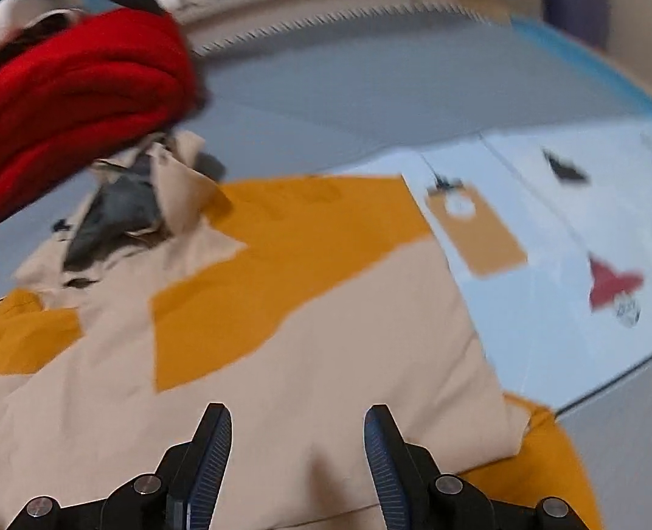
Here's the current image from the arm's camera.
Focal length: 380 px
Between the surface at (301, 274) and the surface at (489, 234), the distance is 174mm.
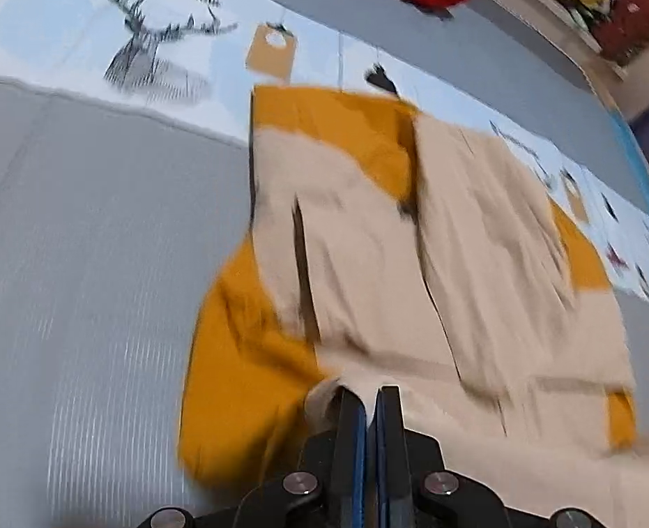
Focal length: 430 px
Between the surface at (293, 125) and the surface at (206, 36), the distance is 185mm.
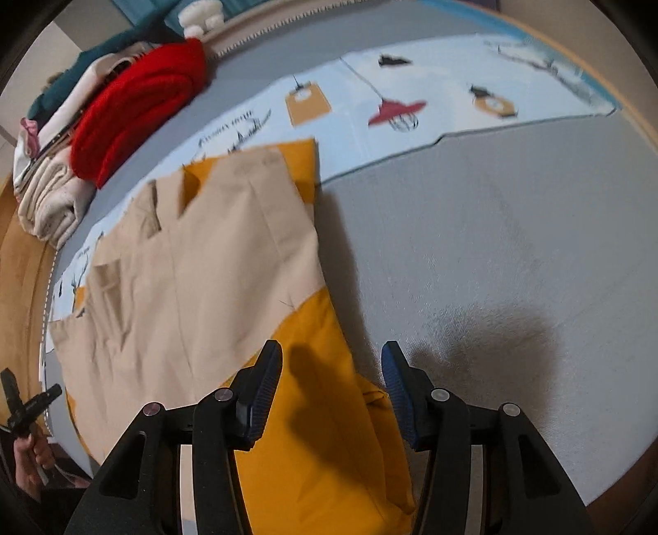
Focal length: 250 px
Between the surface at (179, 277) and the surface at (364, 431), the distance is 184mm.
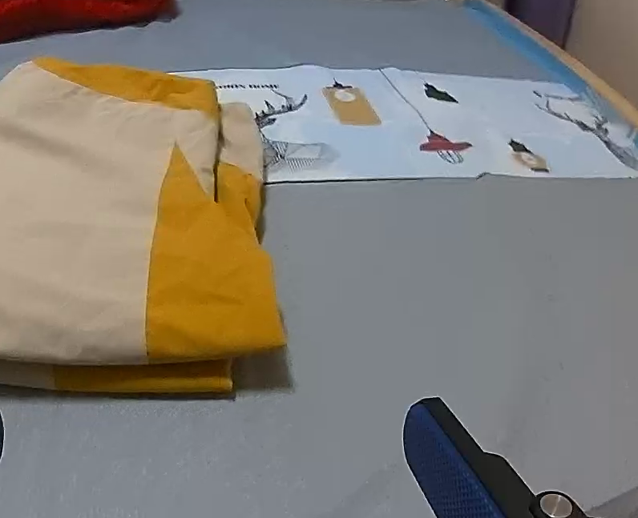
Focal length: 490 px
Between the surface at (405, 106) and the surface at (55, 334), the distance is 586mm.
